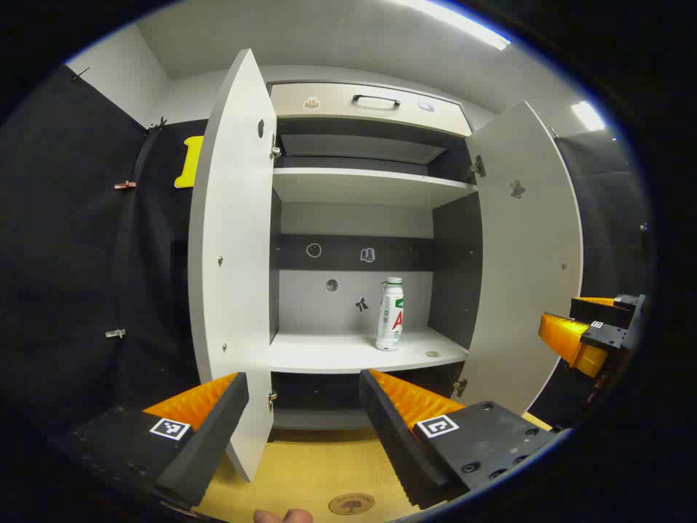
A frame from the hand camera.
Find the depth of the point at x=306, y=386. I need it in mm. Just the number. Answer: 637
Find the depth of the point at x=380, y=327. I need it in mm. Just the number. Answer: 567
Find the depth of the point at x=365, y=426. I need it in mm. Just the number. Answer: 465
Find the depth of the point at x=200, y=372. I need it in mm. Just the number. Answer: 162
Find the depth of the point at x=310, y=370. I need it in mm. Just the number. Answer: 427
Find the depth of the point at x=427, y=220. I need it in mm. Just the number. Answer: 772
